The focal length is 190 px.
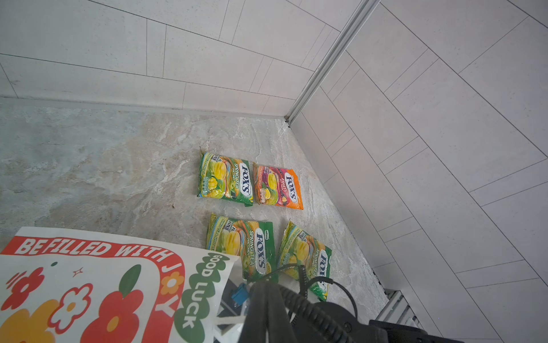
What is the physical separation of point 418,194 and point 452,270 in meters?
0.204

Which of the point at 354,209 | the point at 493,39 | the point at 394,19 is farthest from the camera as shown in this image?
the point at 354,209

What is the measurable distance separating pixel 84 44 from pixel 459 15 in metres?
0.828

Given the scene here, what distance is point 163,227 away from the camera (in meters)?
0.392

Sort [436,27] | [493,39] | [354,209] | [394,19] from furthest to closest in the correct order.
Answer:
[354,209]
[394,19]
[436,27]
[493,39]

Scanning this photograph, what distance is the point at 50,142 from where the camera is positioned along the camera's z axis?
37.4 centimetres

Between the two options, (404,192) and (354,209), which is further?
(354,209)

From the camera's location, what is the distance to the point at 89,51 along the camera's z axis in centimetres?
39.7

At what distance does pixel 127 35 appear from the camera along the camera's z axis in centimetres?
40.4

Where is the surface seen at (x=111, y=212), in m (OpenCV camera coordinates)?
(-0.292, 0.052, 0.364)

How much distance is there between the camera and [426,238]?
55.4 cm

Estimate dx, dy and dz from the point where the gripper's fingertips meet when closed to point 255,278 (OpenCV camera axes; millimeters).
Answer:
(-18, 140, 315)

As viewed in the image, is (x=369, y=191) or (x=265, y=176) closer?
(x=265, y=176)

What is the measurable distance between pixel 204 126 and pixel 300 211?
15.24 inches

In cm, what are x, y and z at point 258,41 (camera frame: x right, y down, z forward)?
(-1.9, -37.1, 53.7)

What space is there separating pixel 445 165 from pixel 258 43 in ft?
1.954

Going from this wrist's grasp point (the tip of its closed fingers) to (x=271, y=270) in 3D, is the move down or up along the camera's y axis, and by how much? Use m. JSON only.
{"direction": "down", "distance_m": 0.138}

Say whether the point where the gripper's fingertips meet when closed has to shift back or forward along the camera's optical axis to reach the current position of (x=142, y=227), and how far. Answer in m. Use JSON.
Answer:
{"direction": "forward", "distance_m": 0.281}

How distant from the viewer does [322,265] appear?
0.501 meters

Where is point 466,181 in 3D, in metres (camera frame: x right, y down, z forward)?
(0.505, -0.003, 0.476)

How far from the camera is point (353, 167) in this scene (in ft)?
2.263

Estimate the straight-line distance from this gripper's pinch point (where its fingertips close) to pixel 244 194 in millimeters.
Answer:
415

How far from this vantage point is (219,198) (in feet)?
1.598

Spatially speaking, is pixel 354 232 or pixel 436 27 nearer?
pixel 436 27

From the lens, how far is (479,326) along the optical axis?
49.2 centimetres

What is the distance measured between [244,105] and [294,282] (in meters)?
0.574

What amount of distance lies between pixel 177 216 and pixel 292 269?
28.8 cm
